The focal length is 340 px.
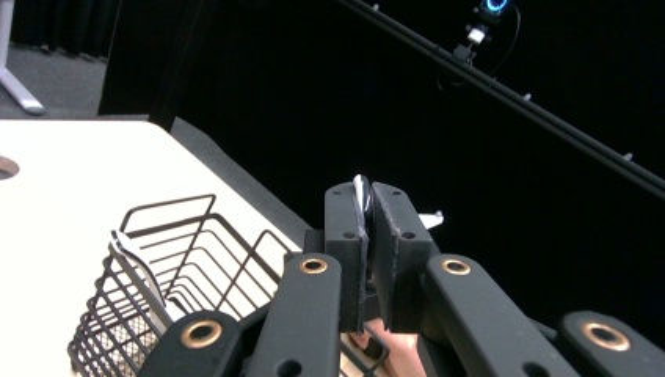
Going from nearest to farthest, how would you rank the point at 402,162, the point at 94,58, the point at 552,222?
the point at 552,222
the point at 402,162
the point at 94,58

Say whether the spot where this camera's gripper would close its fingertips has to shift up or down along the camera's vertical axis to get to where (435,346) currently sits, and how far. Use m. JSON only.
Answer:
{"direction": "down", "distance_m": 0.025}

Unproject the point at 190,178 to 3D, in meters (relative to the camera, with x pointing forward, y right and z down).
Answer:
(0.499, -0.208, -0.015)

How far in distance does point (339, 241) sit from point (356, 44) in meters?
1.253

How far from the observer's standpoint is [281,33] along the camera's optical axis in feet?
4.426

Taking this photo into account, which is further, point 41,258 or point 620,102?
point 620,102

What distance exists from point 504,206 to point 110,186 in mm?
1071

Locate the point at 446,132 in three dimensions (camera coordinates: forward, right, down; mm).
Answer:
(1131, 378, -186)

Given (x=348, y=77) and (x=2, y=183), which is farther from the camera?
(x=348, y=77)

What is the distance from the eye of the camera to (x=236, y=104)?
1525 millimetres

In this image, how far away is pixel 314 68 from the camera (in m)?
1.315

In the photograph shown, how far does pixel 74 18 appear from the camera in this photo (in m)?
1.919

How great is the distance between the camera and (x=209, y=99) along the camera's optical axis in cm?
159.4

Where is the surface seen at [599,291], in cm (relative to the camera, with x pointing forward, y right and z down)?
(101.7, 80.5, 30.9)

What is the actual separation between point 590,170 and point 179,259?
3.562ft

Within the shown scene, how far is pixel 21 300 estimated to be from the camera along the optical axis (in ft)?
0.846

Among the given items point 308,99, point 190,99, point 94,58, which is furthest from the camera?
point 94,58

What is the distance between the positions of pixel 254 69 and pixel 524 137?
41.80 inches

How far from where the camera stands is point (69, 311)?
0.881ft

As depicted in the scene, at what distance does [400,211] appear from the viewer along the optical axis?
8.9cm

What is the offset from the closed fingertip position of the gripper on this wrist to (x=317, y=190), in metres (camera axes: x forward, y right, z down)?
(1.302, -0.072, 0.001)

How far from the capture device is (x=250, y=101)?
1.489m

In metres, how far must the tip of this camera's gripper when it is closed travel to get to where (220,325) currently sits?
0.067

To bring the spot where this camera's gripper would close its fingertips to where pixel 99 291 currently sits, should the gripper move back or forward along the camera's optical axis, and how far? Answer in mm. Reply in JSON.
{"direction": "forward", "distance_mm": 92}

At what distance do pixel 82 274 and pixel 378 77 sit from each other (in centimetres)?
108.7

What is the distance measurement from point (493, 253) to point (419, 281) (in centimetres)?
119.6

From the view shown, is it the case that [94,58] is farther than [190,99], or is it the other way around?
[94,58]
